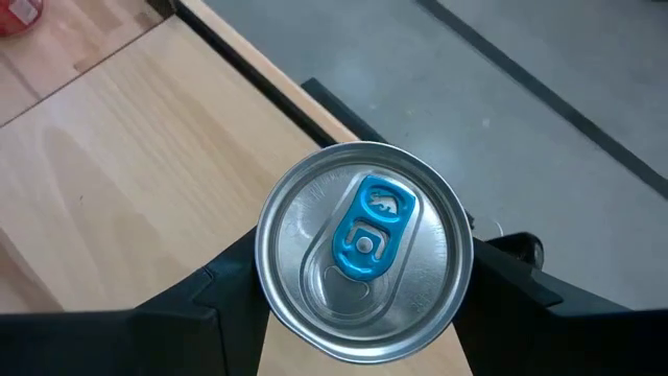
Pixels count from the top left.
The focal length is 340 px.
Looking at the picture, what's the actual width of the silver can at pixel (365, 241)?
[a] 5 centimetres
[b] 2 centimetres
a
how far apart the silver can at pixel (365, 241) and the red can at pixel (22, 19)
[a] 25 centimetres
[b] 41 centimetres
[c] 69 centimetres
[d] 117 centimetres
b
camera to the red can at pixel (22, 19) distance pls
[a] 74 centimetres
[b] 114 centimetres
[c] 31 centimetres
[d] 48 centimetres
c
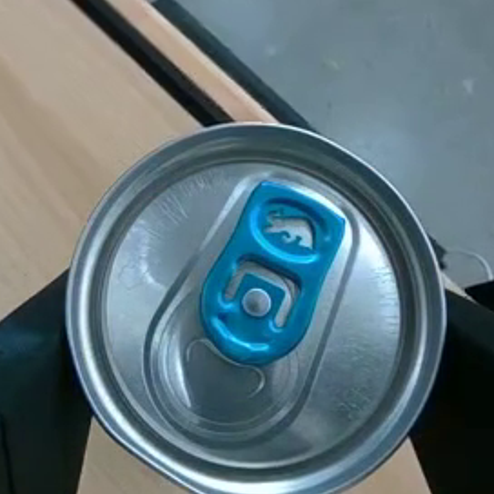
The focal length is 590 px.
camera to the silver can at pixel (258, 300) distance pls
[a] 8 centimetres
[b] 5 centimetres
a
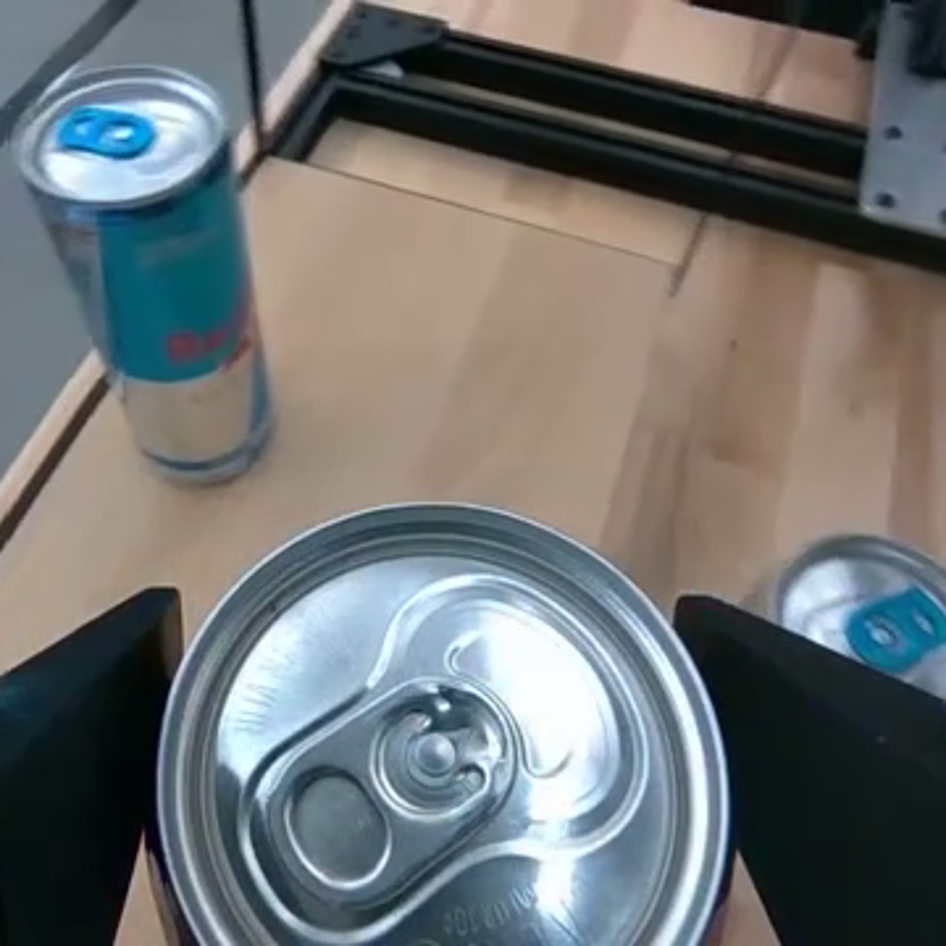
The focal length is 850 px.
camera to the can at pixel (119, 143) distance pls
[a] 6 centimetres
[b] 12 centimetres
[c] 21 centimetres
c
